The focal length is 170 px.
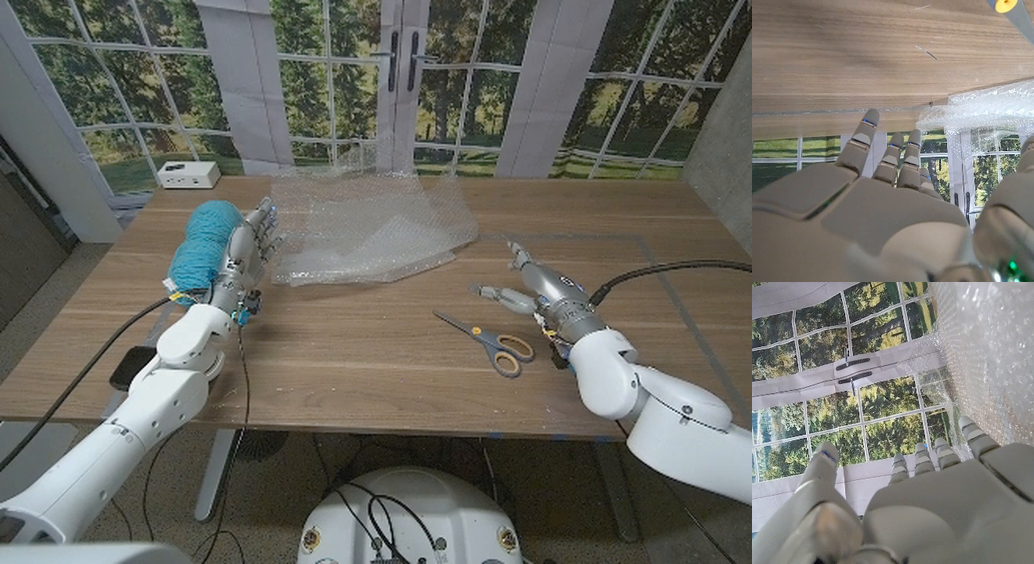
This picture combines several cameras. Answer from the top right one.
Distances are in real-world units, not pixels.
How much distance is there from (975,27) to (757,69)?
24.8 cm

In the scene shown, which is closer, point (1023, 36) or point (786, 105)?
point (1023, 36)

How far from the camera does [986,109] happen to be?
0.29 meters

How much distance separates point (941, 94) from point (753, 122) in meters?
0.40

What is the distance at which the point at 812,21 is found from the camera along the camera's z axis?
0.569 ft

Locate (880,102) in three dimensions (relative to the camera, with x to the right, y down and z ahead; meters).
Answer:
(-0.020, -0.069, 0.359)

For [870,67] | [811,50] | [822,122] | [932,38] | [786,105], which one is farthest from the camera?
[822,122]

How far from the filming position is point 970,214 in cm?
60.8

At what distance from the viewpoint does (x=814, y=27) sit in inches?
7.10

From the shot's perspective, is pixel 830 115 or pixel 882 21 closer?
pixel 882 21

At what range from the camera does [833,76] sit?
262mm

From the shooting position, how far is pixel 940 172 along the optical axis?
0.65 m

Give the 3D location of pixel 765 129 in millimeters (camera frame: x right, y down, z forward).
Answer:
(-295, -24, 525)

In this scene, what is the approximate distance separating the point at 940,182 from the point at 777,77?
538 mm

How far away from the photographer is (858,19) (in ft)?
0.55

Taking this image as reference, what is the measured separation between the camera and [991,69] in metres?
0.24

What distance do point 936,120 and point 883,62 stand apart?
0.595 feet

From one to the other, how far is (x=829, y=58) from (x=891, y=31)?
0.08m

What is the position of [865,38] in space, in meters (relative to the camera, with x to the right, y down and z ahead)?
(-0.024, -0.094, 0.190)

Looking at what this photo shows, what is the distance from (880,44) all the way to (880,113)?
231 mm

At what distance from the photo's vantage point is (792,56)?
0.730ft

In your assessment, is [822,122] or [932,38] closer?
[932,38]

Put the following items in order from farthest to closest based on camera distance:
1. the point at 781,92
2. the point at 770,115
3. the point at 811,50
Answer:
the point at 770,115
the point at 781,92
the point at 811,50
